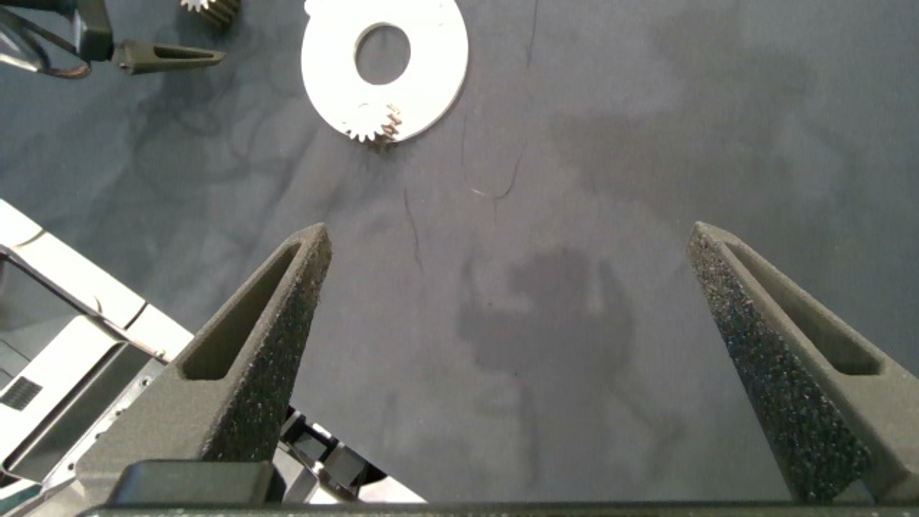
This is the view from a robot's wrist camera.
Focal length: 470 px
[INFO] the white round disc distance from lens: 36 centimetres
